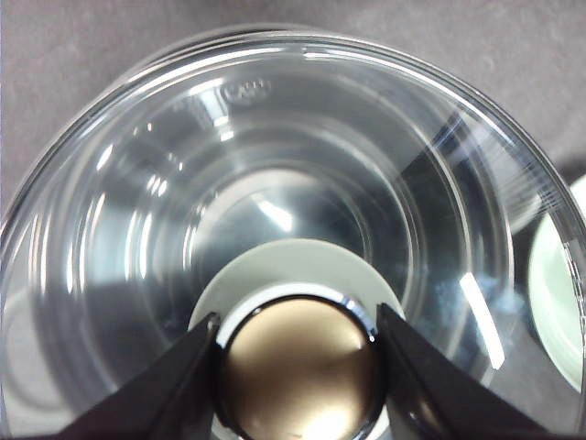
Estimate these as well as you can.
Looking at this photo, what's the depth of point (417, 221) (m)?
Roughly 0.28 meters from the viewpoint.
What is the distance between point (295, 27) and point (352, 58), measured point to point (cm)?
roughly 20 centimeters
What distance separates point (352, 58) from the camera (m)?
Close to 0.18 meters.
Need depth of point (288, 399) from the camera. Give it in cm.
9 centimeters.
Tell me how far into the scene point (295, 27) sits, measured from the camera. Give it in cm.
36 centimeters, roughly.
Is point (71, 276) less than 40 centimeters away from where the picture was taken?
Yes.
